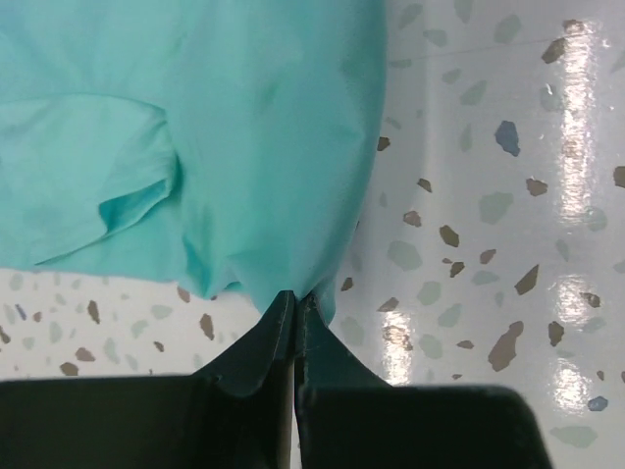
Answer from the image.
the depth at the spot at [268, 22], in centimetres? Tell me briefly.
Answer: In camera coordinates, the spot at [268, 22] has a depth of 23.5 cm.
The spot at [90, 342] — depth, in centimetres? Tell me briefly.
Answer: From the lens, the spot at [90, 342] is about 31.2 cm away.
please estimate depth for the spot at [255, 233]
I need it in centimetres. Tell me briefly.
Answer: The estimated depth of the spot at [255, 233] from the camera is 24.4 cm.
